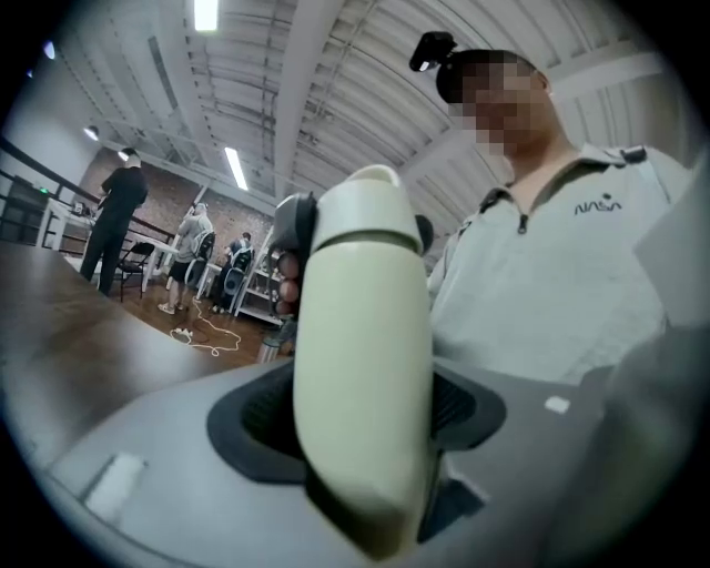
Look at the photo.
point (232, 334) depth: 185.9 cm
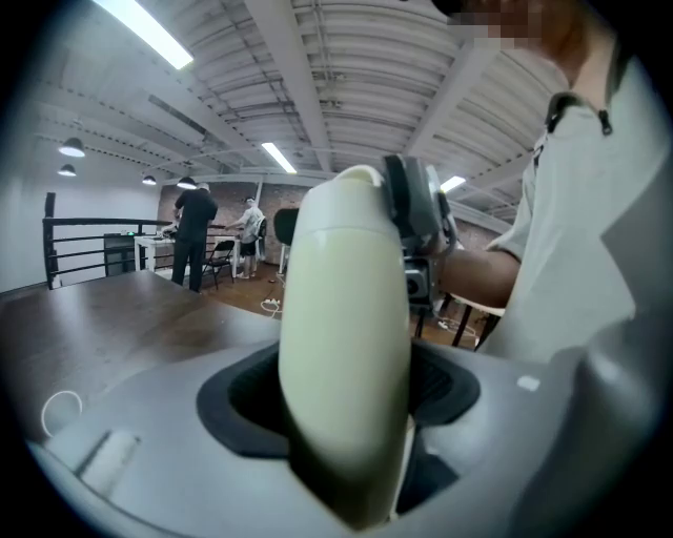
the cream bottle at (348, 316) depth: 6.6 cm
